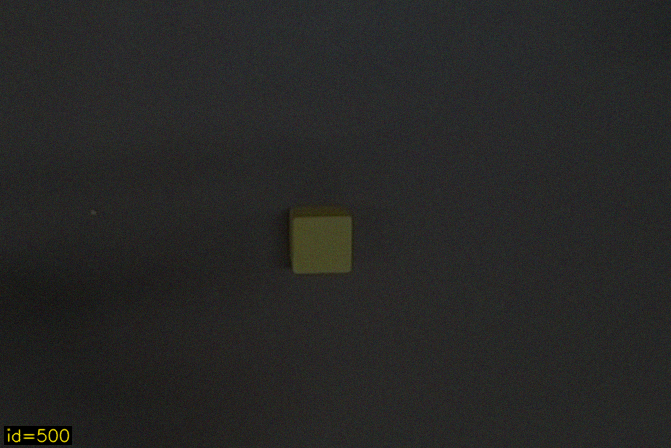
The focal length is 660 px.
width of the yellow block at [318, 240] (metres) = 0.054
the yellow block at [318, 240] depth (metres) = 0.552
